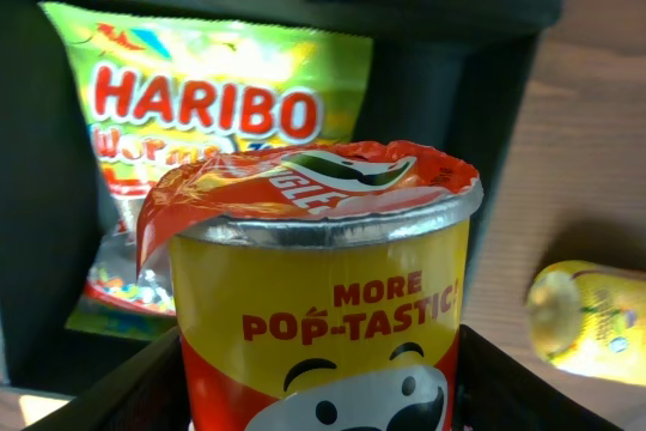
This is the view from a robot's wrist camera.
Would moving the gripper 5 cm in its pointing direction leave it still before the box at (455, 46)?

yes

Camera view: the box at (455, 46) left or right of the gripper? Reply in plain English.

Pretty sure it's right.

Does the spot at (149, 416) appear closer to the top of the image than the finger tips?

No.

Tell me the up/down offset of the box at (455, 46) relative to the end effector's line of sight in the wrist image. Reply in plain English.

Shift 6.7 cm up to line up.

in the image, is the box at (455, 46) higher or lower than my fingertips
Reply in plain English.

The box at (455, 46) is higher in the image.

